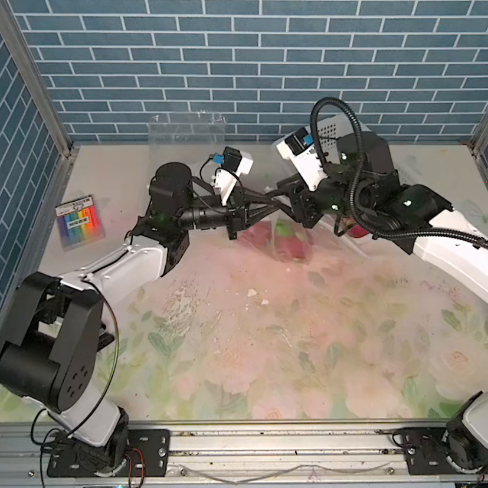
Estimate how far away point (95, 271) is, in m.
0.536
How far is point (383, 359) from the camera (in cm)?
86.3
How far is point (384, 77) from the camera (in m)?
1.096
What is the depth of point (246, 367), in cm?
85.1
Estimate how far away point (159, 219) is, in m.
0.696
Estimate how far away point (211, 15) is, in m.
0.968
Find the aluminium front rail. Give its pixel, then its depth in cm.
(222, 477), 73.6 cm
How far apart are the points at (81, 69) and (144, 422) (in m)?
0.810
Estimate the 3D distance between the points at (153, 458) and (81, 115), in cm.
85.5
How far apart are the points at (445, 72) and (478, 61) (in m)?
0.079
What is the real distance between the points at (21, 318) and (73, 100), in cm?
81.1
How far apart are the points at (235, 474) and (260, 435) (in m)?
0.075
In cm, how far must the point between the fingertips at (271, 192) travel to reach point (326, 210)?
12.6
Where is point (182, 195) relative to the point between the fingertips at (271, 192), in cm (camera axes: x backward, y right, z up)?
7.0, -14.4, -0.3
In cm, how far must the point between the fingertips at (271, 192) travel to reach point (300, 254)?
19.4
